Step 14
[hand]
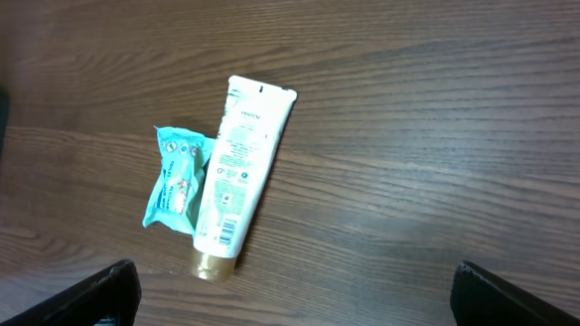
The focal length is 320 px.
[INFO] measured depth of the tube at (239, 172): 33.9 cm
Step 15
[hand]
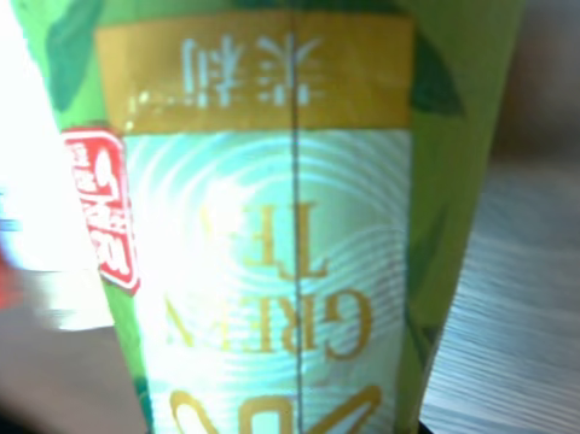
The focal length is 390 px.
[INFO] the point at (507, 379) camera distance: 13.1 cm
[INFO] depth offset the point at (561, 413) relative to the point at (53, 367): -14.3 cm
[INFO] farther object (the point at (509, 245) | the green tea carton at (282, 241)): the point at (509, 245)
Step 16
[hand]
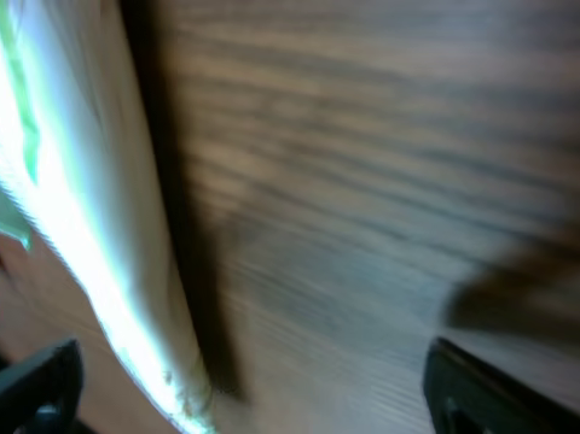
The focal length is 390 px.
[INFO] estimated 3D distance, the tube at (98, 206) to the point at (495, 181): 9.9 cm
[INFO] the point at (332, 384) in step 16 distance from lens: 13.9 cm
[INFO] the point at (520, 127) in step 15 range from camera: 9.9 cm
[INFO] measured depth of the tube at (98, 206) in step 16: 10.8 cm
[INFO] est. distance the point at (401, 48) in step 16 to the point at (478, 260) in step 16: 4.9 cm
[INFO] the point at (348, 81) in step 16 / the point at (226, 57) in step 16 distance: 3.2 cm
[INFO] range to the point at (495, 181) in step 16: 8.2 cm
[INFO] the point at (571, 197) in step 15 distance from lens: 10.1 cm
